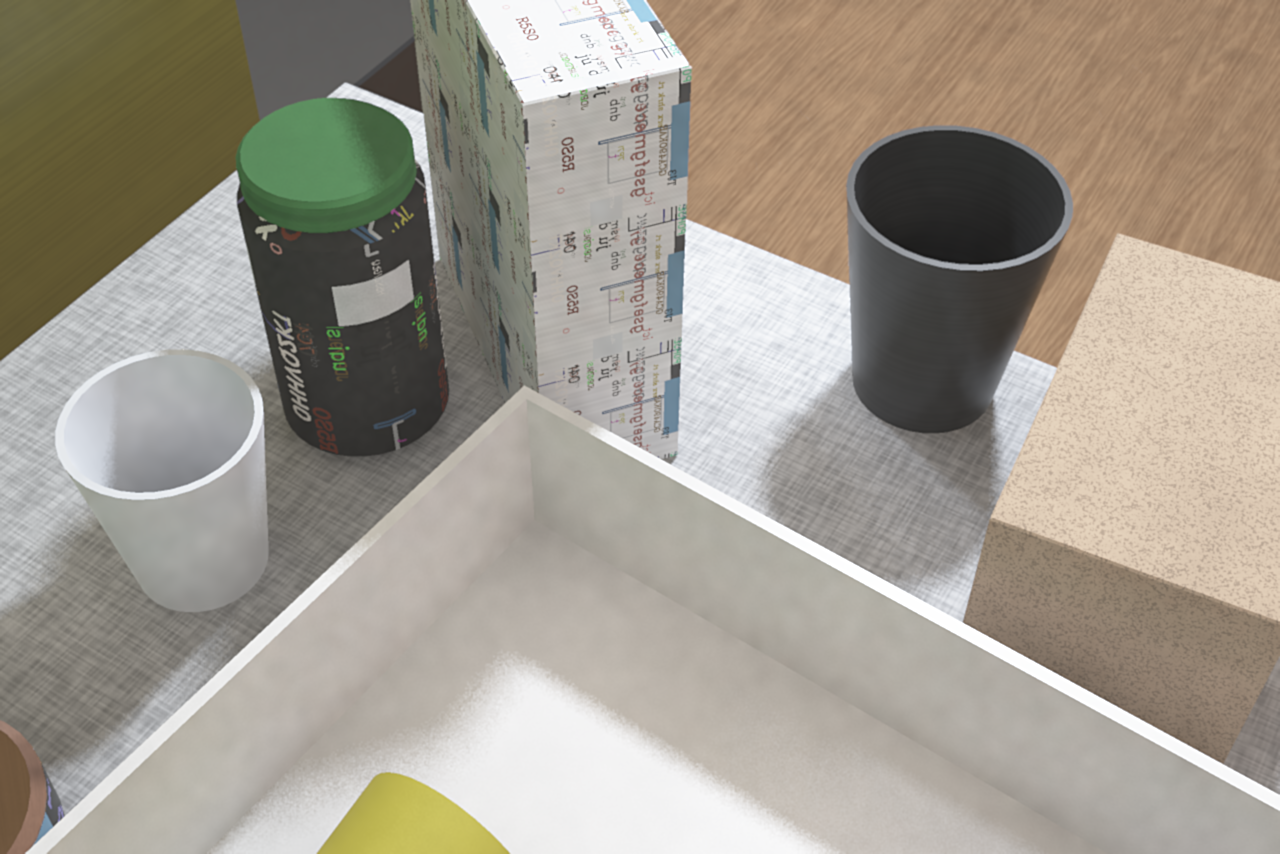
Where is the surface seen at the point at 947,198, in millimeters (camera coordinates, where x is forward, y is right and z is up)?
(692, 131, 97)

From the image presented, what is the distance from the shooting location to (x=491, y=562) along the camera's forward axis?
2.126 feet

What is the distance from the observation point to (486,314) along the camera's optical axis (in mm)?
695

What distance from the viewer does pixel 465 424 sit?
0.703m

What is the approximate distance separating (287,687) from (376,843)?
0.291 feet

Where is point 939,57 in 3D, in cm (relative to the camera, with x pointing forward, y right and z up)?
(246.2, 45.2, 55.8)

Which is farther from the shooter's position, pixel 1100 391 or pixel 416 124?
pixel 416 124

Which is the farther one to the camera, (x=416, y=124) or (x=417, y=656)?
(x=416, y=124)

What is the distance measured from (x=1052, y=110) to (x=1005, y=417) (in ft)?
5.854

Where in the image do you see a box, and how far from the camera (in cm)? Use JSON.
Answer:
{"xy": [564, 198], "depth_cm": 56.6}

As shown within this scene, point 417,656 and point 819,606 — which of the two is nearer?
point 819,606

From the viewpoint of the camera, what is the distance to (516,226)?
0.590 metres

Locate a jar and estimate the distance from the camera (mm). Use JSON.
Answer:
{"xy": [344, 274], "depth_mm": 607}

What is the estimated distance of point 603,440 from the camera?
23.49 inches

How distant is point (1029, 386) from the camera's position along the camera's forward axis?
0.721 metres

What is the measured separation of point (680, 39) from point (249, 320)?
6.042 feet

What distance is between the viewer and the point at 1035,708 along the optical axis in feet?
1.769

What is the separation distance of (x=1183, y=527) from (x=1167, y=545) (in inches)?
0.41

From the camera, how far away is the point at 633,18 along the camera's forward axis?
564mm
